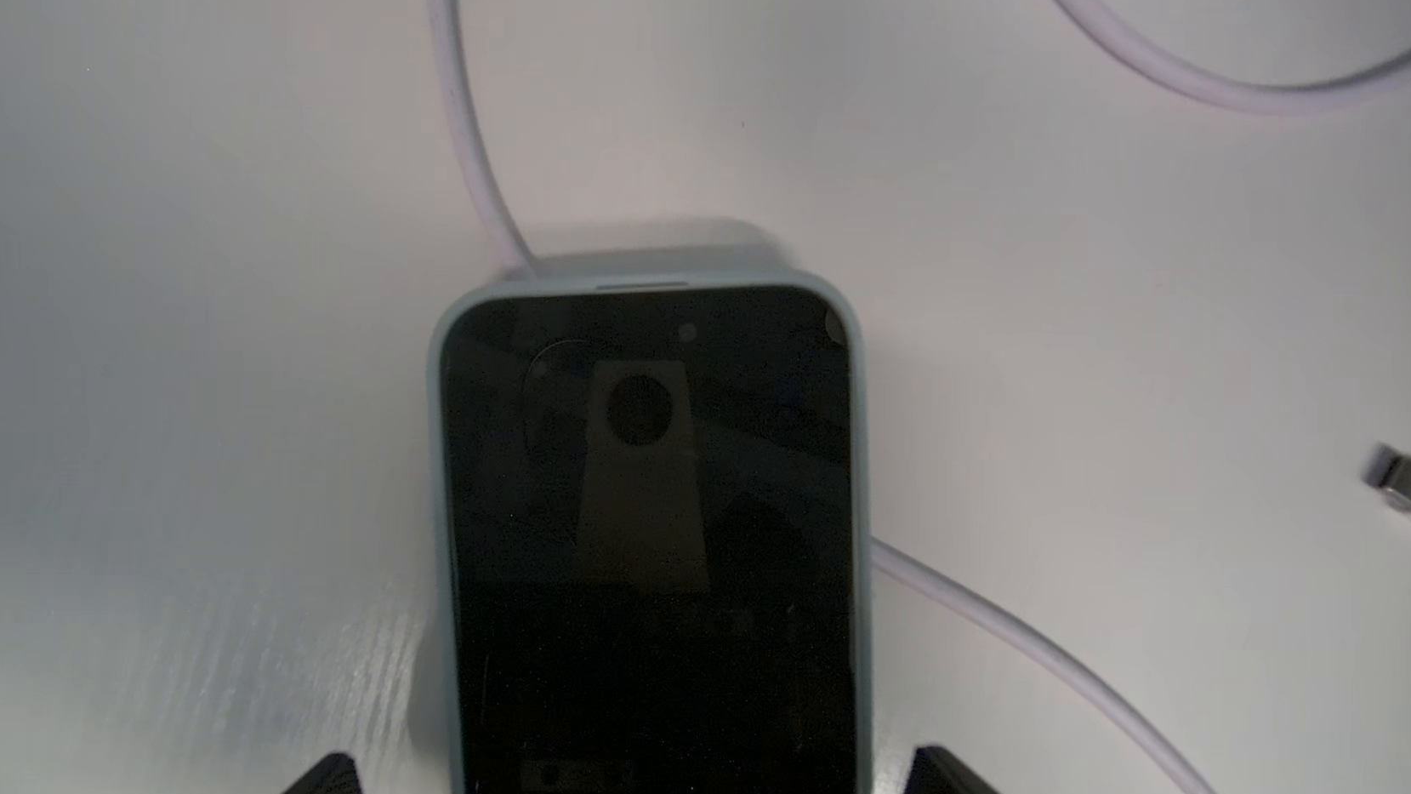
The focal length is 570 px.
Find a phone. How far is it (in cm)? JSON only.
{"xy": [649, 438], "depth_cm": 9.4}
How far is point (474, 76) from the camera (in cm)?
10.5
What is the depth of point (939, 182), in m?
0.108
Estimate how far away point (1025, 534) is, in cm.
11.1
